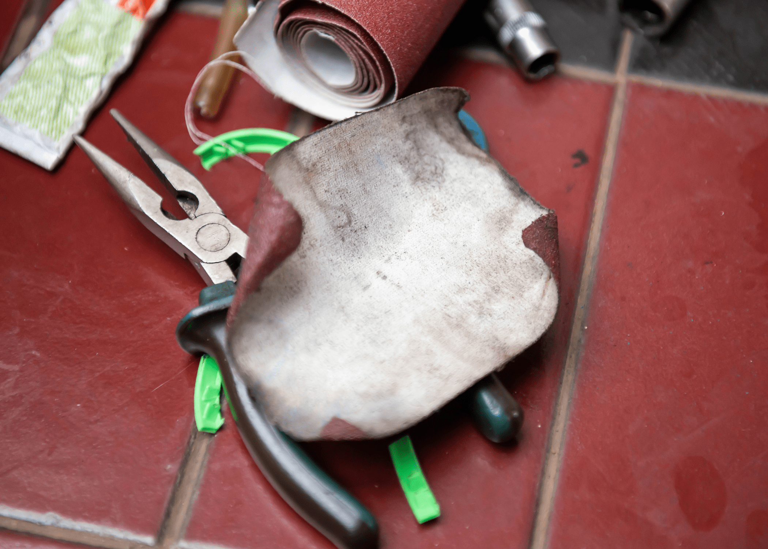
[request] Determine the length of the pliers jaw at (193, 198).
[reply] about 78 millimeters
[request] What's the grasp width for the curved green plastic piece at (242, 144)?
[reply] about 10 millimeters
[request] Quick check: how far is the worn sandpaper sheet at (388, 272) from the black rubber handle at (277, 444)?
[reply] about 72 millimeters
